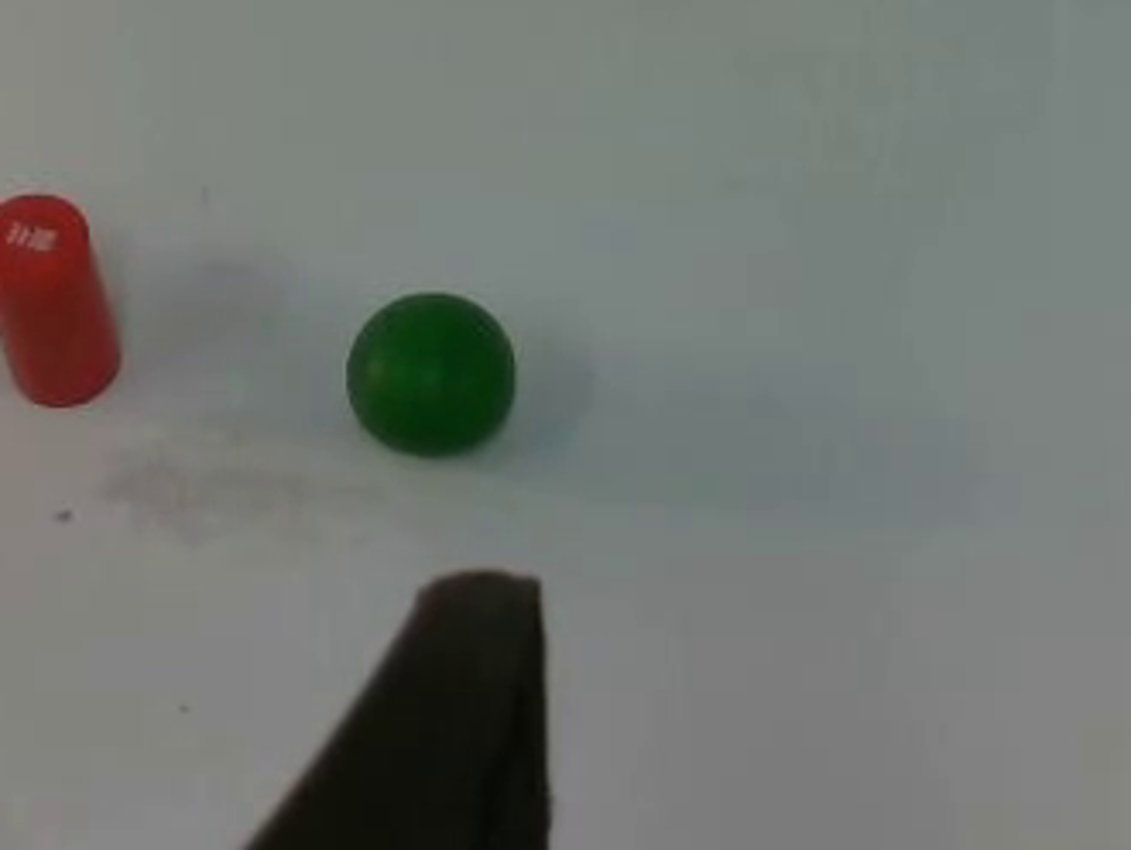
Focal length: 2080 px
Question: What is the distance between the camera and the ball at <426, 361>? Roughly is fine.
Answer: Approx. 53 centimetres

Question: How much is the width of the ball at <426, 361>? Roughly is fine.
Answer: Approx. 4 centimetres

